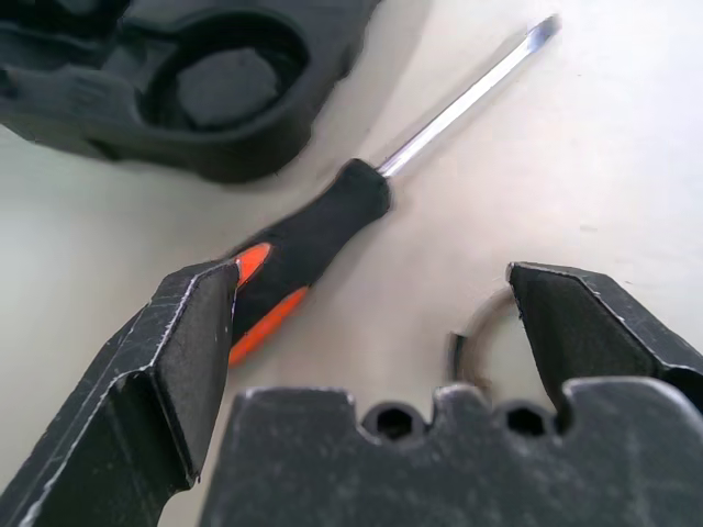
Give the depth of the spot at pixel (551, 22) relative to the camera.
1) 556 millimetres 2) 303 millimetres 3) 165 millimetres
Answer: 3) 165 millimetres
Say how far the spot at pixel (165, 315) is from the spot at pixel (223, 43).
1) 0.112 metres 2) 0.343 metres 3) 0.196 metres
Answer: 1) 0.112 metres
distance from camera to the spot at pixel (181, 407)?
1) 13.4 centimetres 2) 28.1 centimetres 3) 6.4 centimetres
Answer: 3) 6.4 centimetres
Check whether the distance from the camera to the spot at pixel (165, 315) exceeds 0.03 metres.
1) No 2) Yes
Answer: 2) Yes
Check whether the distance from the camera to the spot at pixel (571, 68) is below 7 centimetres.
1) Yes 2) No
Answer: 2) No
